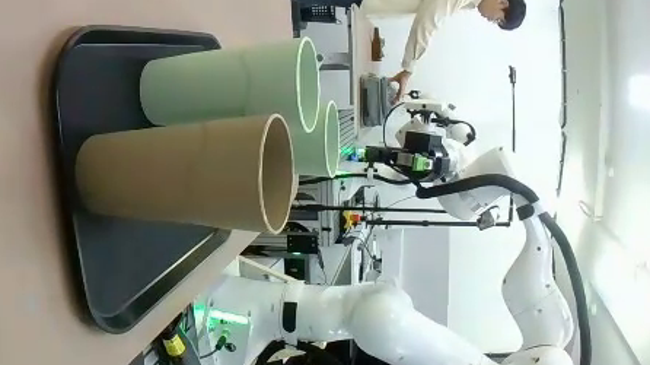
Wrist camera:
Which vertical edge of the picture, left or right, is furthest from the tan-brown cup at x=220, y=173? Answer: Right
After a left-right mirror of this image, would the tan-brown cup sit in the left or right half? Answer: Right
